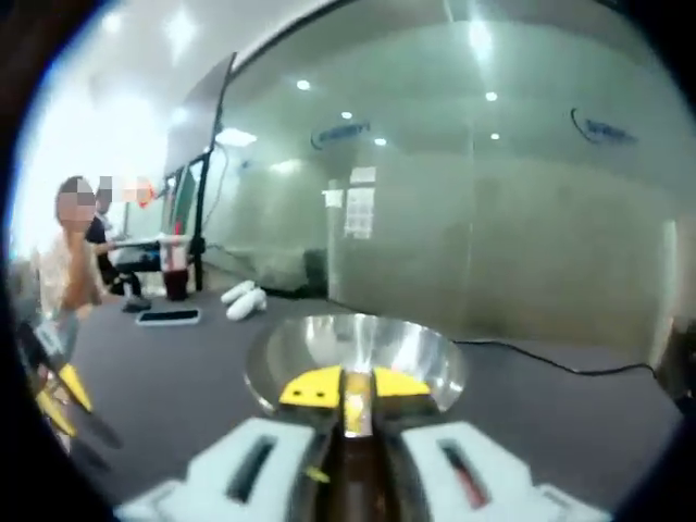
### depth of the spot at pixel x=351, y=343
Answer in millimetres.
266

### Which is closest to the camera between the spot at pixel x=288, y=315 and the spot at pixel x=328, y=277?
spot at pixel x=288, y=315

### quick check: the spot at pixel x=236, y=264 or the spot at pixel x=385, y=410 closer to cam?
spot at pixel x=385, y=410

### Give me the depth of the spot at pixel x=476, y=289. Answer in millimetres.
473

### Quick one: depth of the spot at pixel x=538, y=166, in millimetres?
358

